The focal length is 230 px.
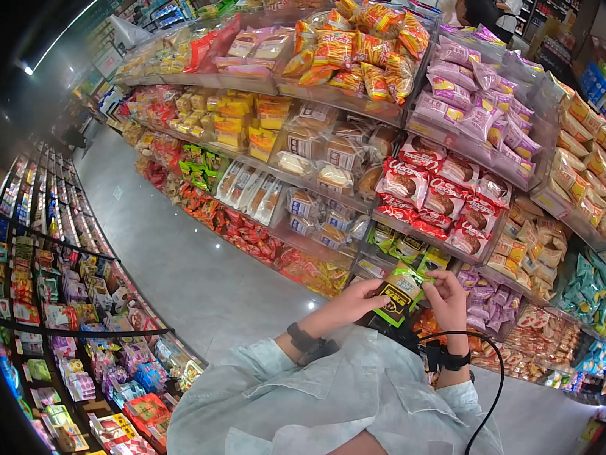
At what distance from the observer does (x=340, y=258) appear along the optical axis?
2.725 feet

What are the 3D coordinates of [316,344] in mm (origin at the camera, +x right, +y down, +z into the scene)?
(21, 222, 402)

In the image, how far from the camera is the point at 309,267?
893 millimetres

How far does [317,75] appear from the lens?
0.373m

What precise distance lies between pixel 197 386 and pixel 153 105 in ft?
3.875

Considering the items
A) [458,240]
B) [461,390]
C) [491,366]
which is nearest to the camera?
[461,390]

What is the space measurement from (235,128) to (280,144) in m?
0.192

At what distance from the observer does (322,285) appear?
33.88 inches

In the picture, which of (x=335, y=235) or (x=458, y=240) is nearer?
(x=458, y=240)

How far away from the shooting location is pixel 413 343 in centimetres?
43.3

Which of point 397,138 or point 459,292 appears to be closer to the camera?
point 459,292

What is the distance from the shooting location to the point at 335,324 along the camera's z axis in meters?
0.413

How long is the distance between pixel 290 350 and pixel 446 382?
0.327m

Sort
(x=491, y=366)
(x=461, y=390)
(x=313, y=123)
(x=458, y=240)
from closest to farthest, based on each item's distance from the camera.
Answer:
(x=461, y=390) → (x=458, y=240) → (x=313, y=123) → (x=491, y=366)

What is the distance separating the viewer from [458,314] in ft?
1.120

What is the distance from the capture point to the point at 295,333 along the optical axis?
1.304ft

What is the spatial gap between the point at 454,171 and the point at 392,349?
392mm

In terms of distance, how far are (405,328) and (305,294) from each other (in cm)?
109.8

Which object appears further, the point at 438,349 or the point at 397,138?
the point at 397,138

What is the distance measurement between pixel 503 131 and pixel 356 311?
1.518ft

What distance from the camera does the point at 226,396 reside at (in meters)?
0.256

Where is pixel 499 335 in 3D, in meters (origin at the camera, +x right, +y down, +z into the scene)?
(0.662, 0.377, 0.518)

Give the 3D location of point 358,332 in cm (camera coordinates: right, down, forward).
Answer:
(10.6, 21.0, 42.5)
